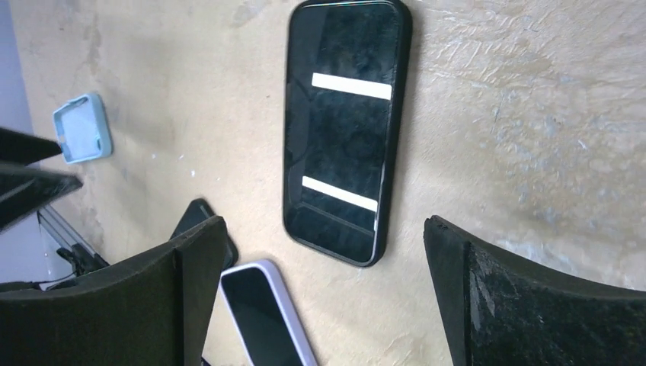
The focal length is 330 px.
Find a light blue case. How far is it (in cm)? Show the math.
Location: (79, 117)
Endpoints: (74, 98), (88, 159)
Apparent size = sqrt((88 - 74)^2 + (159 - 98)^2) = 63 px
True size ≈ 7.9 cm
Distance = focal length * true size / apparent size = 330 * 7.9 / 63 = 41.4 cm
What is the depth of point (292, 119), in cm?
20.7
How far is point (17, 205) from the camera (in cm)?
27.2
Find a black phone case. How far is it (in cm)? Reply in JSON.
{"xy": [299, 40], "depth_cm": 19.2}
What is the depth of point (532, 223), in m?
0.15
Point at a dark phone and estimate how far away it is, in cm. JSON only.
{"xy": [198, 213], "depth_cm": 30.5}
